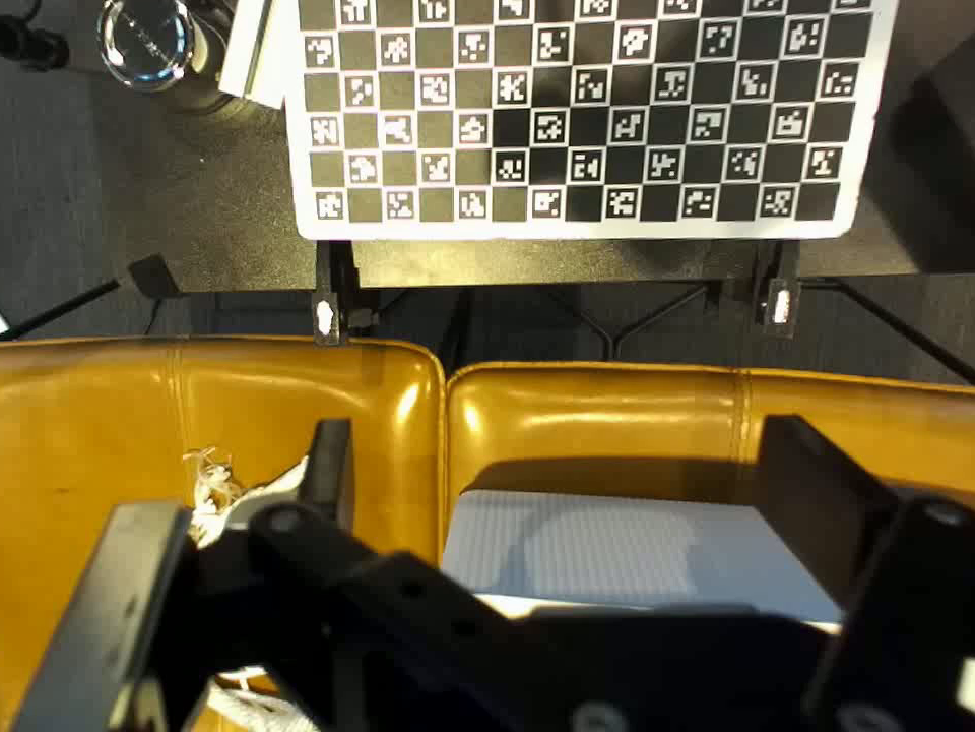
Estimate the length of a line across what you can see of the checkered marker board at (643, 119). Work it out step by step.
Real span ≈ 29.2 cm
Edges: (287, 119), (872, 119)
Span in the image = 872 - 287 = 585 px
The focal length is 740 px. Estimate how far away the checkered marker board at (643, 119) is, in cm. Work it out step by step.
Distance from the camera = focal length × real span / span in the image = 740 × 29.2 / 585 = 36.9 cm
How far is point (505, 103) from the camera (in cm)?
38.4
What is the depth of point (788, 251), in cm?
43.1
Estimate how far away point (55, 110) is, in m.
1.359
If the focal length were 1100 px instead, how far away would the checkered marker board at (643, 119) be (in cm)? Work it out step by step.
Distance from the camera = focal length × real span / span in the image = 1100 × 29.2 / 585 = 54.9 cm
